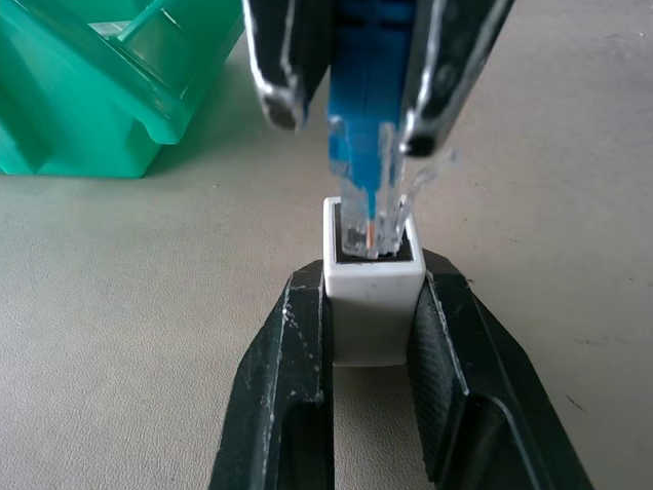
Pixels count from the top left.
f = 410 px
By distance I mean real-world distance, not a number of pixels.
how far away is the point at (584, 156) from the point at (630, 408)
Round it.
9 centimeters

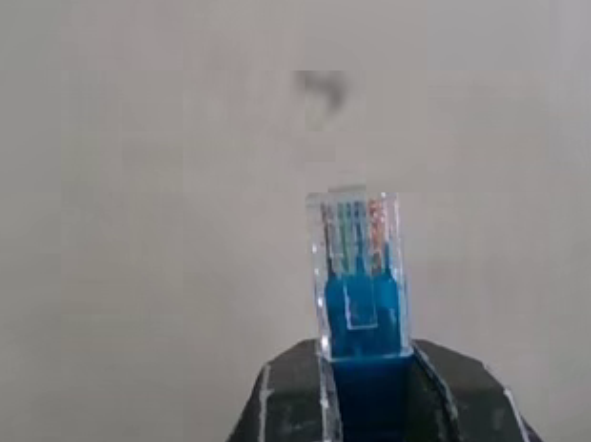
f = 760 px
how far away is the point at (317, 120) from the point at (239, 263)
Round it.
3 centimeters

